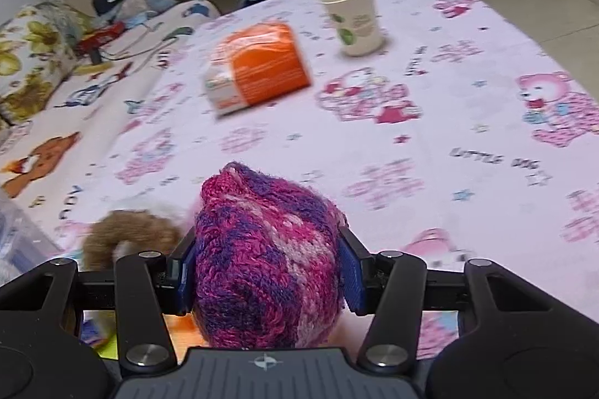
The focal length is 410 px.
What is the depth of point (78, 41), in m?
1.636
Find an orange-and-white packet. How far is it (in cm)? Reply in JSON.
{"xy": [254, 65], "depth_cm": 40.8}
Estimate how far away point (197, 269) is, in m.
0.108
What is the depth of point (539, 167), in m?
0.208
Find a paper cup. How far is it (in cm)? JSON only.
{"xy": [348, 5], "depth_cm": 39.6}
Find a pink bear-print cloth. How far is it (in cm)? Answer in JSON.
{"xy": [568, 115], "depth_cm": 22.9}
